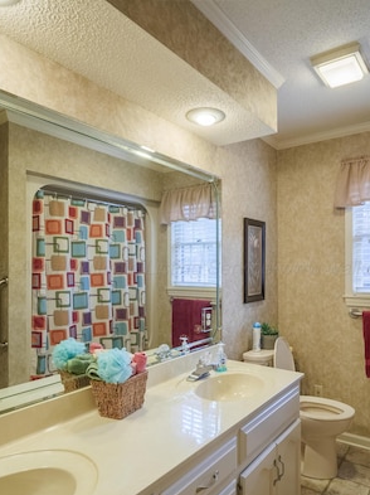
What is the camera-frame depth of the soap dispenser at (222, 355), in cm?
192.5
